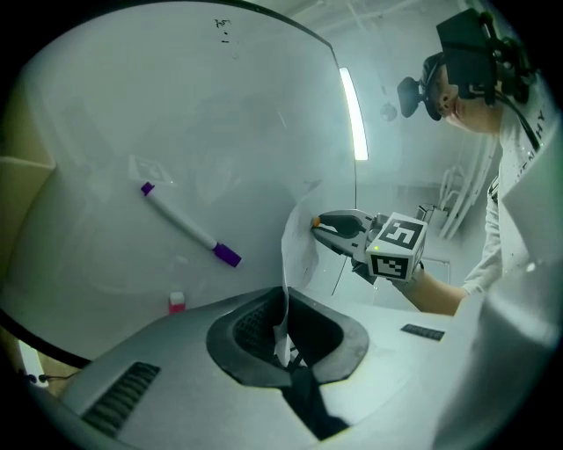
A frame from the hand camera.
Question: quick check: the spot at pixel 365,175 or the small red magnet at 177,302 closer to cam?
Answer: The small red magnet at 177,302

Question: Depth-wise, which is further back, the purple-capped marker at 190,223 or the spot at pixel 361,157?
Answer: The spot at pixel 361,157

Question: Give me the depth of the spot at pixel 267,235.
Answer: 18.0 centimeters

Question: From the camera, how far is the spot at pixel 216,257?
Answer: 12.4 centimeters

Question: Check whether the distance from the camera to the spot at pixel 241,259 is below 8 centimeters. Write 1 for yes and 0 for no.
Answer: 0

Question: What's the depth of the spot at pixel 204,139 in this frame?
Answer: 9.3 centimeters

